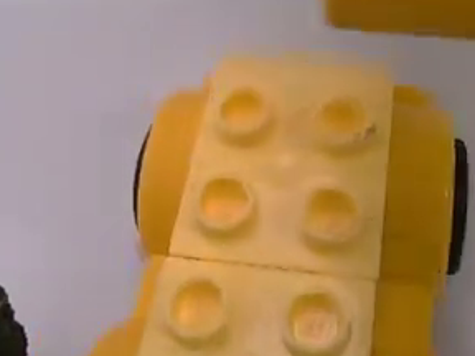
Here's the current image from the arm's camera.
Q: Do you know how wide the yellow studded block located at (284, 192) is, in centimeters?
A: 3.1
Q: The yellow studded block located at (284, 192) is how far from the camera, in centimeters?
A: 10.0
